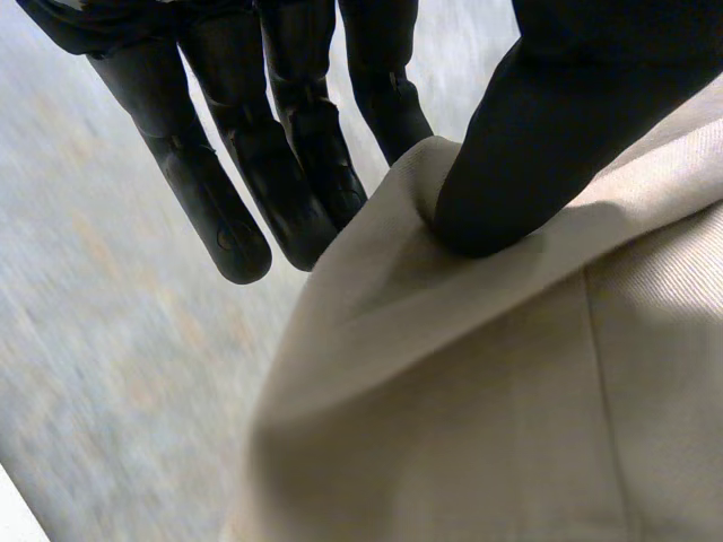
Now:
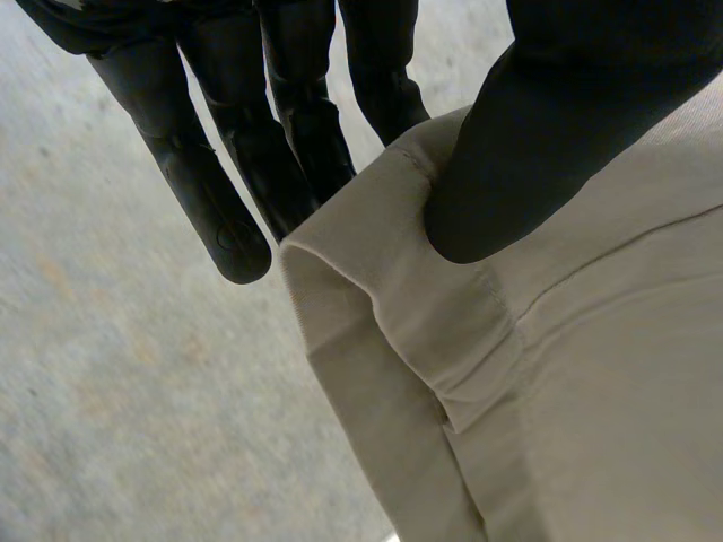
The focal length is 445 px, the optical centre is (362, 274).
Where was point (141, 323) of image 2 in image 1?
[186, 306]
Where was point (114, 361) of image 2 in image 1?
[159, 344]
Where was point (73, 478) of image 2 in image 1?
[118, 460]
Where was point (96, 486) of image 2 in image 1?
[140, 469]
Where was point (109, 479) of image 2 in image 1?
[152, 463]
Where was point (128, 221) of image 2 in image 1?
[174, 201]
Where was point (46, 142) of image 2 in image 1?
[95, 119]
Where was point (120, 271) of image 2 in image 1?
[165, 252]
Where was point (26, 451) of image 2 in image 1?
[74, 430]
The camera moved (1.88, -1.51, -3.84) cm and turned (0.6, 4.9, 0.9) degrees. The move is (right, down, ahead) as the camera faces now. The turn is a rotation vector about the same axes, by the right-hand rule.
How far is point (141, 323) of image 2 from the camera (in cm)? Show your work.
Match in image 1: (186, 306)
Lens distortion: small
Corrected for the turn = (186, 306) rotated by (-0.6, -4.9, -0.9) degrees = (141, 315)
Parallax in y = 315 - 323 = -8 px, too small to triangulate
Depth by eye ~ 59.9 cm
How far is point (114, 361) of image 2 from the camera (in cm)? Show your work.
Match in image 1: (159, 344)
Lens distortion: small
Corrected for the turn = (159, 344) rotated by (-0.6, -4.9, -0.9) degrees = (112, 356)
Parallax in y = 356 - 361 = -5 px, too small to triangulate
Depth by eye ~ 59.0 cm
